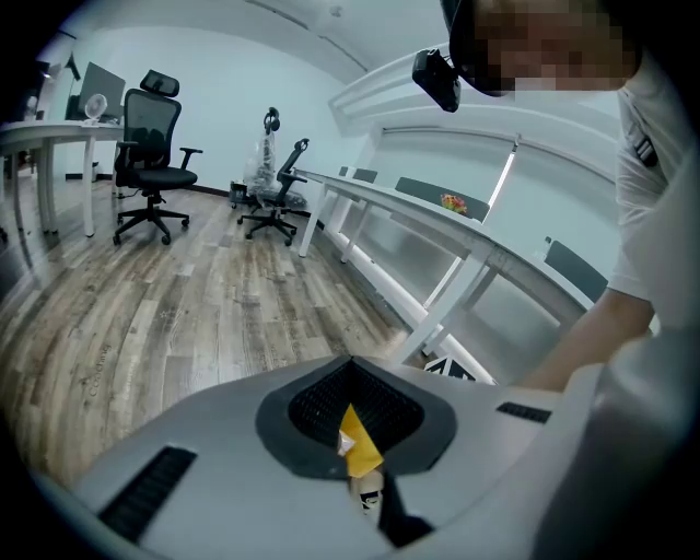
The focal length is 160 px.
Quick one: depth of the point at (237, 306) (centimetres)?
approx. 72 centimetres
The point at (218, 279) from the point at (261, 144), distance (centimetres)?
approx. 111 centimetres
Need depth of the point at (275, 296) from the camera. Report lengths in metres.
approx. 0.90 metres
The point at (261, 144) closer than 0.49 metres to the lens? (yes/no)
no
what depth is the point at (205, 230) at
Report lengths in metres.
approx. 1.13 metres
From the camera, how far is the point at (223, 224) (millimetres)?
approx. 1348 millimetres
